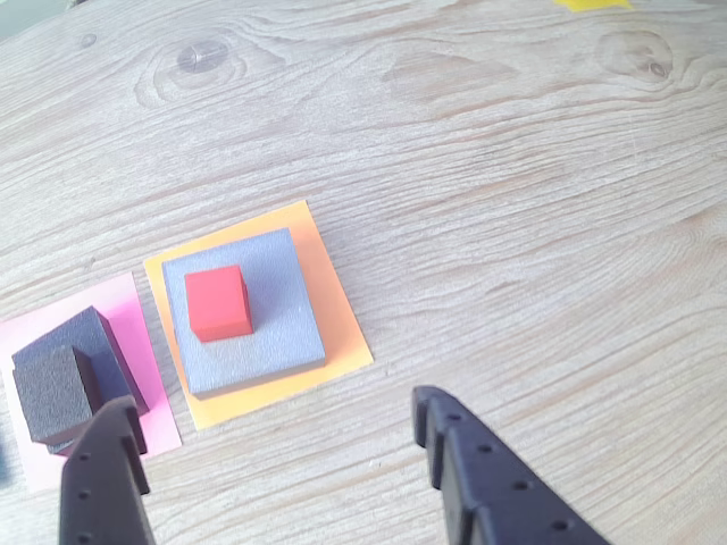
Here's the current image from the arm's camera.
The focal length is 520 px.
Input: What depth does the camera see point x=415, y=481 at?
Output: It's 0.310 m away.
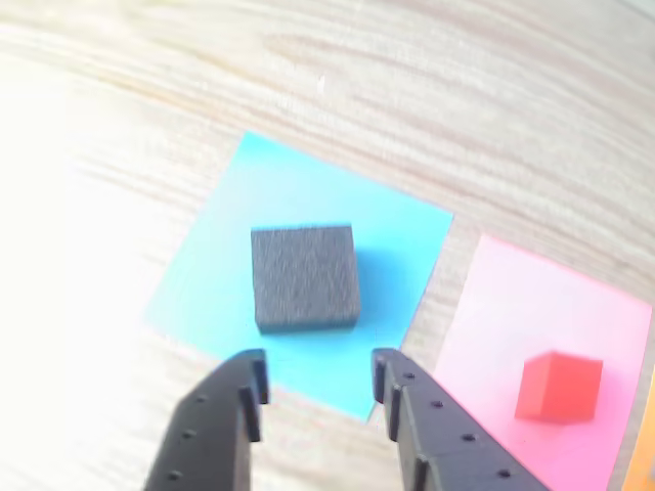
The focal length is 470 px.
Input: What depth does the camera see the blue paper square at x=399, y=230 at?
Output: It's 0.269 m away.
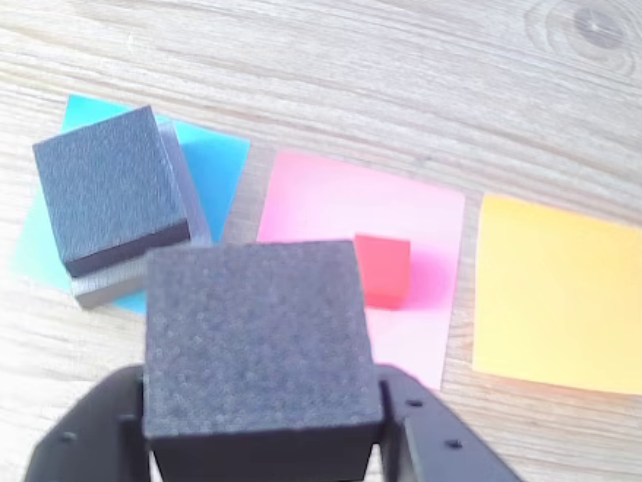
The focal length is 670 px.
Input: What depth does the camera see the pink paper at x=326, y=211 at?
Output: It's 0.380 m away.
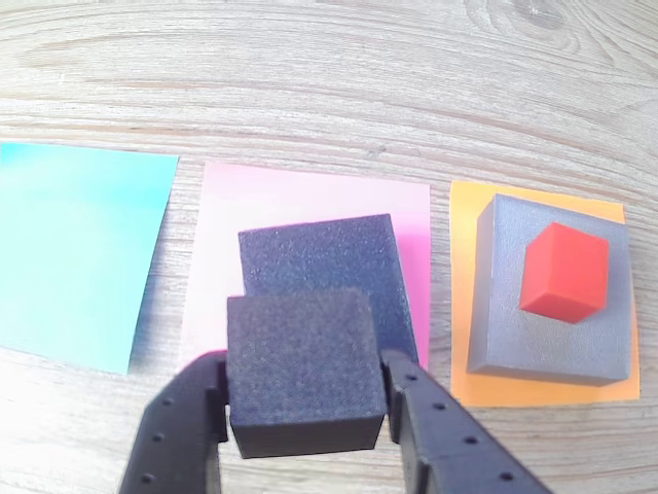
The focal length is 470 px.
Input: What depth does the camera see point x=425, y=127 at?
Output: It's 0.265 m away.
